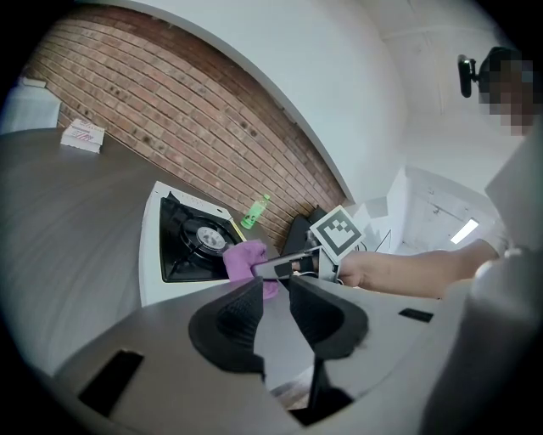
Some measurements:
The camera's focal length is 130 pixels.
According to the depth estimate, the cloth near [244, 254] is 221 mm from the camera.
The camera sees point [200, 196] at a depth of 622 mm.
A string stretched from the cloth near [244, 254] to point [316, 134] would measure 769 mm.
